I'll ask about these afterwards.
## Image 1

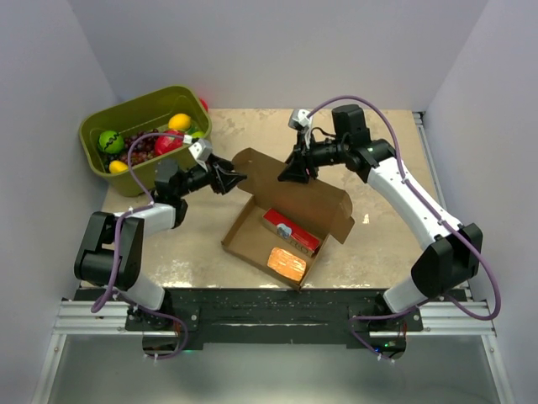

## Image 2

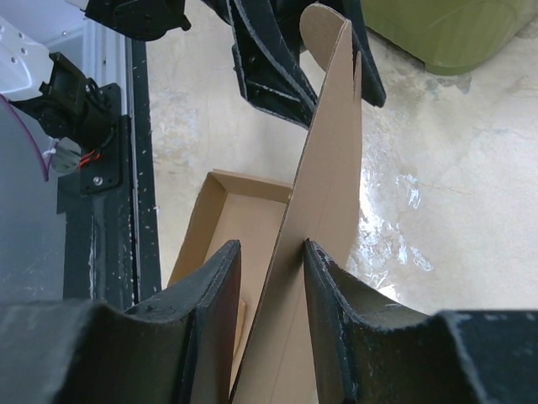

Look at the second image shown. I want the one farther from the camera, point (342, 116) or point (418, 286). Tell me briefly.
Between point (342, 116) and point (418, 286), the greater distance from the camera belongs to point (418, 286).
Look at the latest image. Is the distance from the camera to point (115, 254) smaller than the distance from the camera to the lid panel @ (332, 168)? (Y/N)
N
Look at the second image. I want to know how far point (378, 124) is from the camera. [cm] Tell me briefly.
The camera sees point (378, 124) at a depth of 44.0 cm.
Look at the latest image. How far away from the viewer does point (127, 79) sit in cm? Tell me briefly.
Measured from the camera, point (127, 79) is 57.9 cm away.
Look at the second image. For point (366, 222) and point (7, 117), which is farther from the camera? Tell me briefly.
When point (366, 222) and point (7, 117) are compared by camera distance, the farther is point (7, 117).
